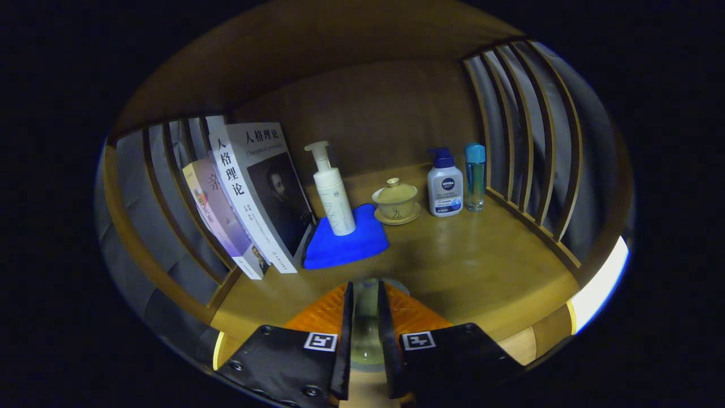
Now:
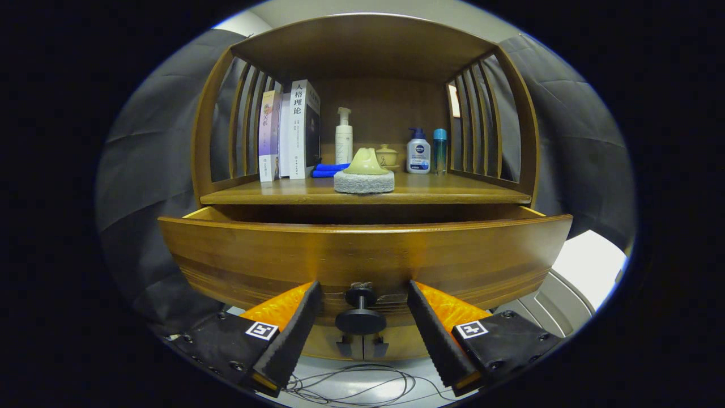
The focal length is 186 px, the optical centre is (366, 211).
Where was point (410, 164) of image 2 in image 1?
[435, 207]
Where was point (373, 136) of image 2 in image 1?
[373, 163]
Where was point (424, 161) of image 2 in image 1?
[455, 199]
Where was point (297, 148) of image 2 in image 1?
[269, 243]
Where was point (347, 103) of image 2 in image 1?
[322, 118]
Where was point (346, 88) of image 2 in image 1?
[311, 94]
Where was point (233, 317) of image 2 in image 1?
on the gripper
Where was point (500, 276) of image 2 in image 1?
out of view
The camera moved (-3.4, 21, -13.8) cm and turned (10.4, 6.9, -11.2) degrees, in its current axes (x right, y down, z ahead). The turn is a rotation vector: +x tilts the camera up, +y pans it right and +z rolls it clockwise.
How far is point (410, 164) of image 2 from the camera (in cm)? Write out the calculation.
Same point in image 1: (435, 207)
Lens distortion: too large to triangulate
Estimated depth ≈ 46.1 cm
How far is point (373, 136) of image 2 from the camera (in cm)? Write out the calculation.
Same point in image 1: (373, 163)
Lens distortion: too large to triangulate
Estimated depth ≈ 51.6 cm
